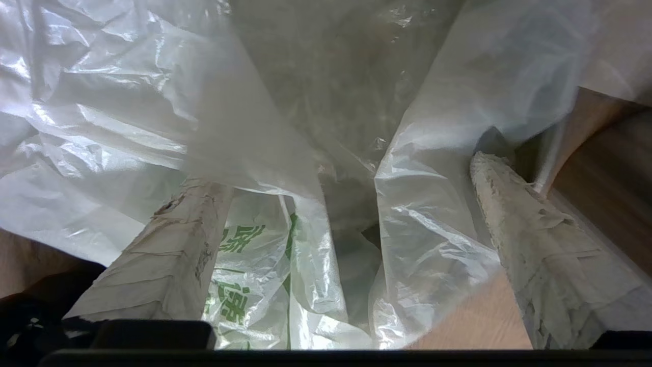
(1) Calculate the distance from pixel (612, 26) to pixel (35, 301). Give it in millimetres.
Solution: My estimate is 744 millimetres.
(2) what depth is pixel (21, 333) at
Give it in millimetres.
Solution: Estimated at 395 millimetres.
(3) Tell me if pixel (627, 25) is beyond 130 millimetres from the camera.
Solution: yes
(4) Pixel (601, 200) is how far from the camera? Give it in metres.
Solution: It's 0.341 metres away.
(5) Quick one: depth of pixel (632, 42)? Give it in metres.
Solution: Close to 0.338 metres.
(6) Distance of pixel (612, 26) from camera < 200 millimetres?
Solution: no
